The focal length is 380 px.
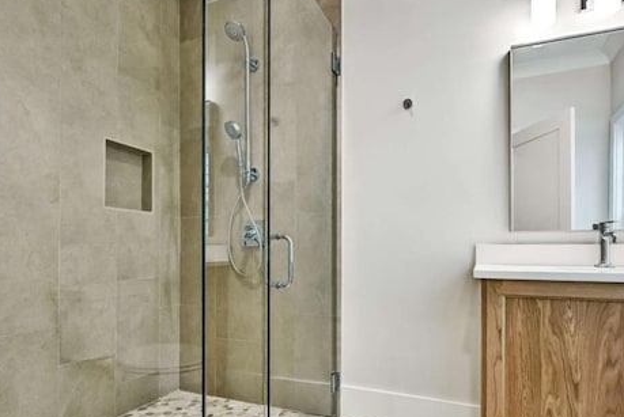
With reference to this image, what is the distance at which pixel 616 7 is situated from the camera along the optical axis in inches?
63.6

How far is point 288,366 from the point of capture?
1.69 meters

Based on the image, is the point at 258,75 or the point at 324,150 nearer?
the point at 258,75

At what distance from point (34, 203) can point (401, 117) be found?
1787mm

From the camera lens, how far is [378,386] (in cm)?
199

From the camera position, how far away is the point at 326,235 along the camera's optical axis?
2047 mm

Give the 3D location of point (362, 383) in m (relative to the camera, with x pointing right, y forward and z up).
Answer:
(0.29, 2.03, -0.98)

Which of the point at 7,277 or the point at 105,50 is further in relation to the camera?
the point at 105,50

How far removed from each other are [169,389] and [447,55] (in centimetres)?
210

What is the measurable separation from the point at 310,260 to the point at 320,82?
0.93 meters

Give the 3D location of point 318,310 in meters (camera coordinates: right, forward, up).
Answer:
(0.04, 1.94, -0.53)

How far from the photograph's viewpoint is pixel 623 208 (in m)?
1.57

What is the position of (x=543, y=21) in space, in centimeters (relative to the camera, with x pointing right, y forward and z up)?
(107, 173, 86)

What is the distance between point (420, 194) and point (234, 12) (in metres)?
1.18

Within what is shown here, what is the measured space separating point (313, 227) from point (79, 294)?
3.79 ft

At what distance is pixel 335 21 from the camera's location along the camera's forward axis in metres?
2.22

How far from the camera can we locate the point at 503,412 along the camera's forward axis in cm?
122

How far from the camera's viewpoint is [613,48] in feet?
5.38

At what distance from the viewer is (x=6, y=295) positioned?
1.68m

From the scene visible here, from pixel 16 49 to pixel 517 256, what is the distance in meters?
2.40

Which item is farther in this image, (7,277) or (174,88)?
(174,88)
